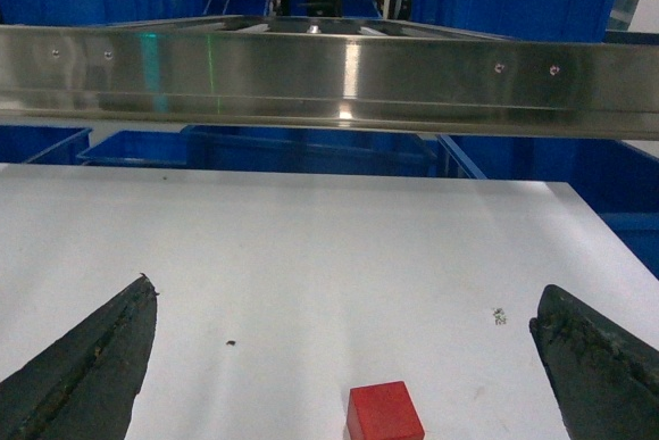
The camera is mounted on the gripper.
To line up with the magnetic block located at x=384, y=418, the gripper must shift right.
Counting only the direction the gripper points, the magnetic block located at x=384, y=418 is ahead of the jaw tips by 8.2cm.
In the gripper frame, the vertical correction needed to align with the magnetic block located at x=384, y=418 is 16.9cm down.
